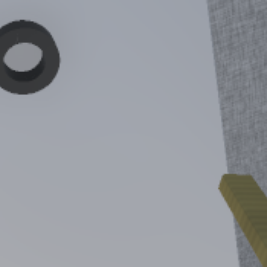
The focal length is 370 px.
From where the picture was taken, the spot at (x=182, y=224) is about 462mm away.
The direct distance between the spot at (x=52, y=199) and the spot at (x=182, y=224) works out to 161mm.
A straight line from the spot at (x=93, y=208) to the spot at (x=23, y=86) would be 176mm long.
From the lens, the spot at (x=23, y=86) is about 276mm away.
The camera is separated from the spot at (x=52, y=199) by 378mm.
In camera coordinates, the spot at (x=93, y=208) has a depth of 403mm.
